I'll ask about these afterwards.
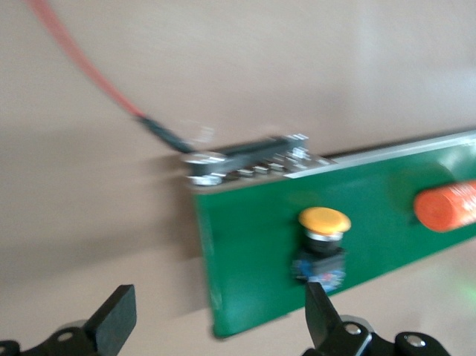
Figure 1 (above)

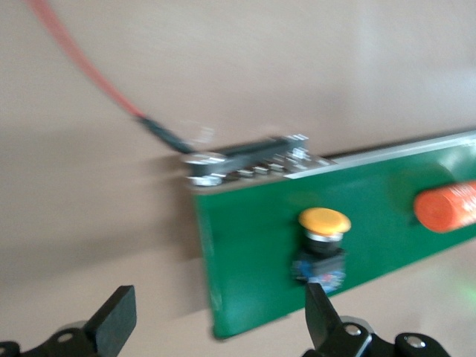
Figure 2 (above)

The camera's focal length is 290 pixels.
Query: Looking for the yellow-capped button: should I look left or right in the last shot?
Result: Right.
